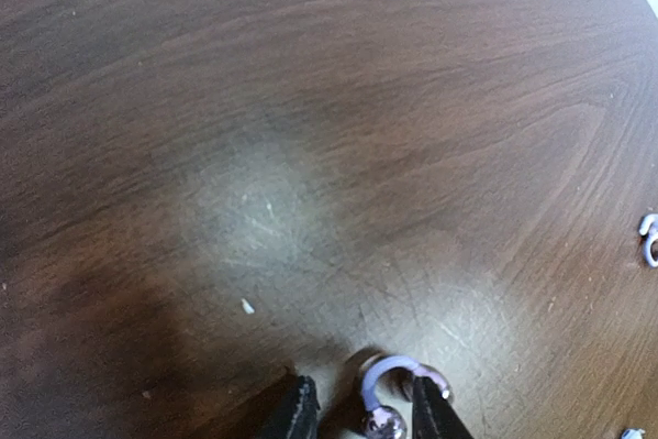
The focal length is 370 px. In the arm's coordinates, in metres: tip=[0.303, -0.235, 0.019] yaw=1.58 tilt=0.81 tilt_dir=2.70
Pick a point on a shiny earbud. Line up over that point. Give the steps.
Shiny earbud: at (385, 424)
Where the gripper would land: (349, 386)
Offset right in the image ≈ 0.008 m
Offset up in the image ≈ -0.011 m
Image right, in the arm's axes = (cos(yaw), sin(yaw)) = (cos(1.58), sin(1.58)) = (-0.009, 1.000)
Image up, in the arm's axes = (-sin(yaw), cos(yaw)) = (-1.000, -0.009)
Move = offset right × image right + offset up × image up = 0.008 × (-0.009, 1.000) + (-0.011) × (-1.000, -0.009) = (0.011, 0.008) m
Target = tip + move = (0.303, -0.235) + (0.011, 0.008) = (0.314, -0.227) m
Distance to move = √(0.011² + 0.008²) = 0.014 m
Already lined up (within 0.02 m)? 0.014 < 0.02, so yes
